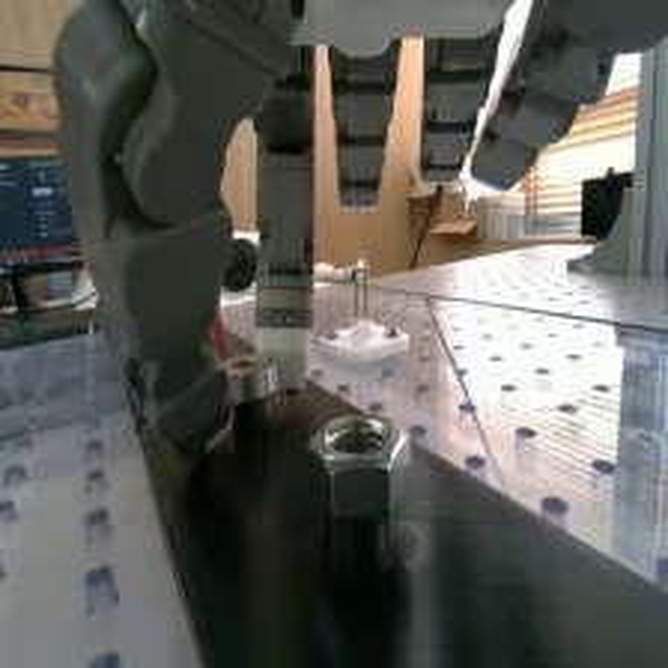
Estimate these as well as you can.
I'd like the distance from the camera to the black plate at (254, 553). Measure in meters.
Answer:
0.088
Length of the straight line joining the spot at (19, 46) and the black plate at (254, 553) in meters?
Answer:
2.825
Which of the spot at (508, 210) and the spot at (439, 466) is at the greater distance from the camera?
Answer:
spot at (508, 210)
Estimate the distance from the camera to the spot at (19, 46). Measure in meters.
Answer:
2.095
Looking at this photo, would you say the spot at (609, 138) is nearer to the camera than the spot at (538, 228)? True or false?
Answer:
true
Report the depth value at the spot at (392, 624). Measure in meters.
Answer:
0.069
